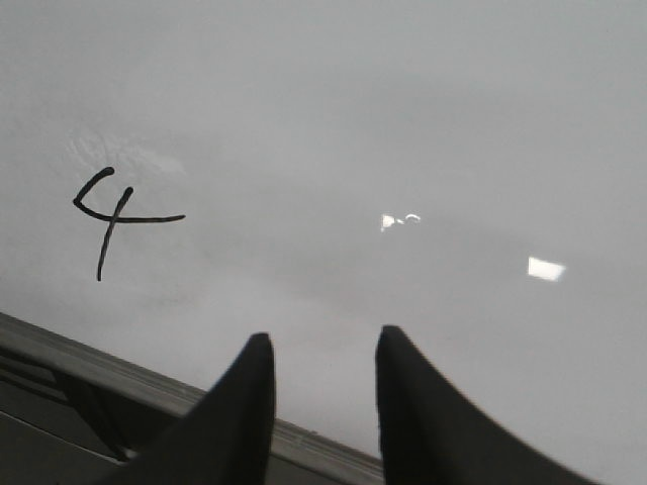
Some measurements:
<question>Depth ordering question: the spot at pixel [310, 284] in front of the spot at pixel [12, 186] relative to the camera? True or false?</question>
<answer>True.</answer>
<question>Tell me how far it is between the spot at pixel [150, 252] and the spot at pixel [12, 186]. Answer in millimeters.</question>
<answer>Close to 100mm.</answer>
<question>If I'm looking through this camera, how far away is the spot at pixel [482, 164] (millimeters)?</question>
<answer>The spot at pixel [482, 164] sits about 237mm away.</answer>
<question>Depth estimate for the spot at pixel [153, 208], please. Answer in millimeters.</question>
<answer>The depth is 283mm.</answer>
